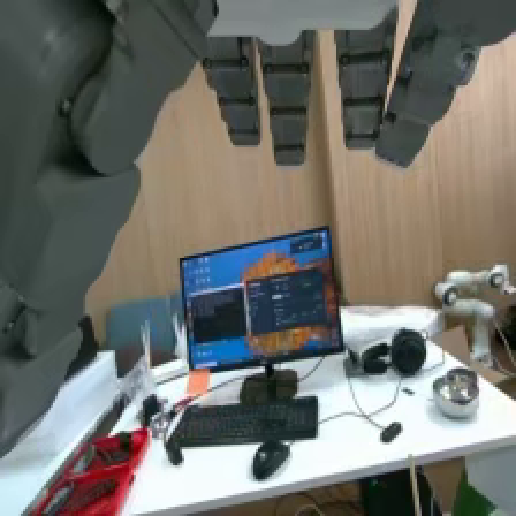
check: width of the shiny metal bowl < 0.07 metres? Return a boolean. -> false
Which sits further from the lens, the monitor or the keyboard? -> monitor
